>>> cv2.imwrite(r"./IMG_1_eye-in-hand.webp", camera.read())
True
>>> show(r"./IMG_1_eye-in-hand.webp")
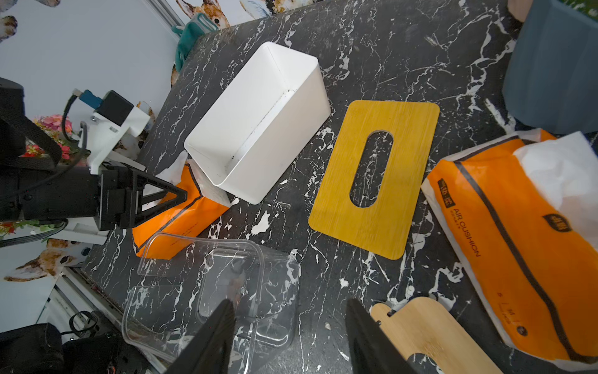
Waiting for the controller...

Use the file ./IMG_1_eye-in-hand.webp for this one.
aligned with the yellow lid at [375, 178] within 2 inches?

Nope.

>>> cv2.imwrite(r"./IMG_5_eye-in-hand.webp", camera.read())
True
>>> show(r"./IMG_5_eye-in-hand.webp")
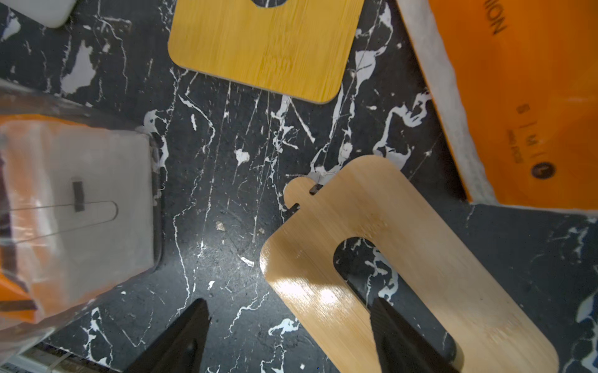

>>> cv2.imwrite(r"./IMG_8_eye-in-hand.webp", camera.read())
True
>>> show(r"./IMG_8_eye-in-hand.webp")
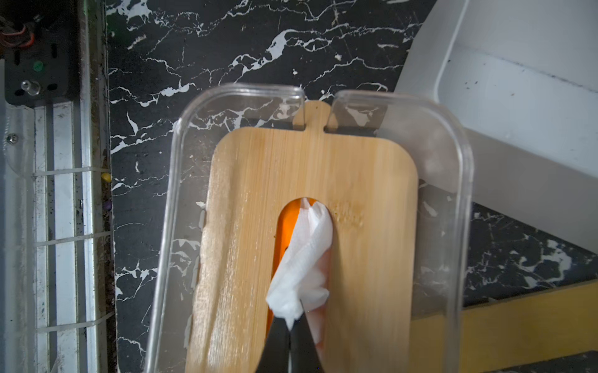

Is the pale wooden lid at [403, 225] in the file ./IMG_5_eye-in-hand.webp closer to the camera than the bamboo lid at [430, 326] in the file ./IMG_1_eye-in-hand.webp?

Yep.

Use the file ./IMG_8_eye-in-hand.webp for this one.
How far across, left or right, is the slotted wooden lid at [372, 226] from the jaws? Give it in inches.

1.6 to the right

